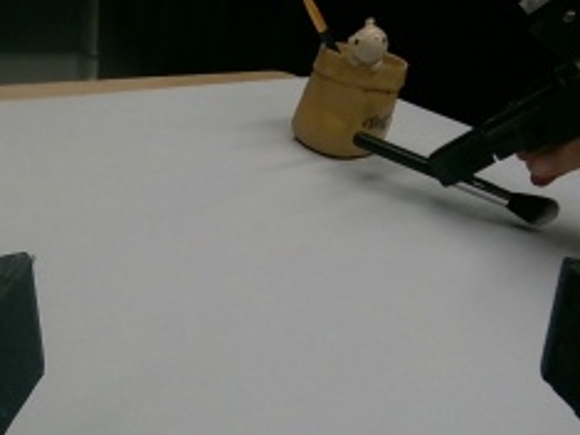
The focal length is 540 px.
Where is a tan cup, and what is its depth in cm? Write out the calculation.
Position in the image: (346, 102)
Opposite edges: (330, 153), (360, 64)
Apparent size = sqrt((360 - 330)^2 + (153 - 64)^2) = 94 px
Real size ≈ 7.1 cm
Distance = focal length * real size / apparent size = 540 * 7.1 / 94 = 40.8 cm
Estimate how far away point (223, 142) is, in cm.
43.4
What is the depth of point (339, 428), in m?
0.198
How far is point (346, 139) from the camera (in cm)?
43.1
